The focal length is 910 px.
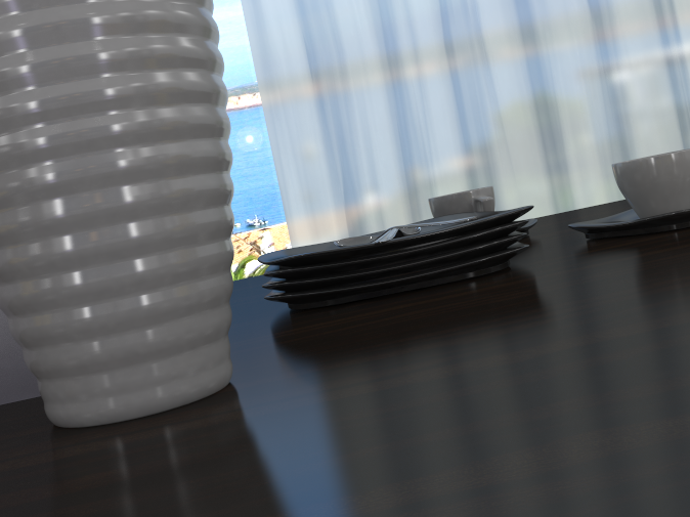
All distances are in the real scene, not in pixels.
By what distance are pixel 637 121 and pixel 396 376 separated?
354 centimetres

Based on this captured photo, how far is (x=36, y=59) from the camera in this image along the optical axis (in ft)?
1.27

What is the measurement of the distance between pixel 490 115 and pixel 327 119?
66 cm

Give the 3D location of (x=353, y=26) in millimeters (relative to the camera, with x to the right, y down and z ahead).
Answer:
(34, -912, 3523)

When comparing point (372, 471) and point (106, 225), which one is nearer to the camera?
point (372, 471)

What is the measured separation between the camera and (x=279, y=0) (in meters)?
3.47

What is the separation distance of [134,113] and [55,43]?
45mm

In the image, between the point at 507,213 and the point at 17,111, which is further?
the point at 507,213

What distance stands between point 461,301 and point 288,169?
9.72ft

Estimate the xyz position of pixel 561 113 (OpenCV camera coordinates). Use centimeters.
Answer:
(87, -59, 365)

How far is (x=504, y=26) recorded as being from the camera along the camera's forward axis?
3553 millimetres

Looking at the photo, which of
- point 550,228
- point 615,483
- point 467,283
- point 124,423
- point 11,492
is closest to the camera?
point 615,483

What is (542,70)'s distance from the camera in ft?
11.9

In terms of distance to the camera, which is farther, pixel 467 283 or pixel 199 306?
pixel 467 283

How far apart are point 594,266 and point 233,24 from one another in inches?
127

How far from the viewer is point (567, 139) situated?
3658 millimetres

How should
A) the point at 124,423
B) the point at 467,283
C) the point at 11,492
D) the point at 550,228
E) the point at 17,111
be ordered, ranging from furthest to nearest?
the point at 550,228, the point at 467,283, the point at 124,423, the point at 17,111, the point at 11,492

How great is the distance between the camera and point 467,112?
358cm

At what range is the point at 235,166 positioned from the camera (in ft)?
12.1

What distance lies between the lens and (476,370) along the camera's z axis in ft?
1.26

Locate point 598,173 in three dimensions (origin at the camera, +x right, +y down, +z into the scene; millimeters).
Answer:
(1010, -340, 3626)

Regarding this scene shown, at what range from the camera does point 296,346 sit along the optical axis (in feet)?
1.82

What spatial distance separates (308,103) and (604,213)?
240 cm
